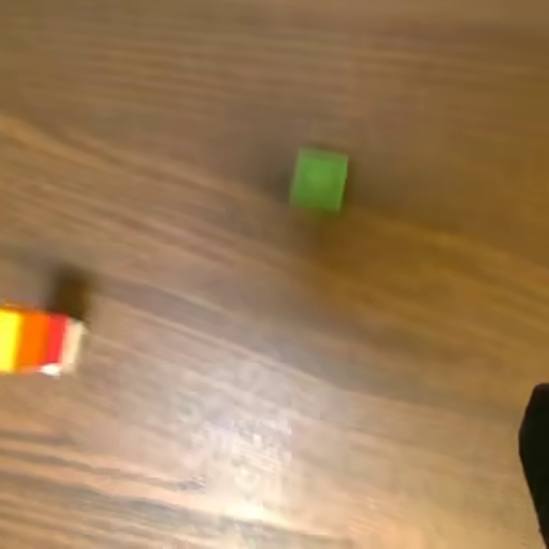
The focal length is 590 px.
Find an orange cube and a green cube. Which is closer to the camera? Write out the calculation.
Orange cube: at (16, 340), depth ≈ 27.8 cm
Green cube: at (319, 179), depth ≈ 33.4 cm
Compare the depths: 27.8 < 33.4
Answer: orange cube
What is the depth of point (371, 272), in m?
0.336
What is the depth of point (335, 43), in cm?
37.1
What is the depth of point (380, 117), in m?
0.355
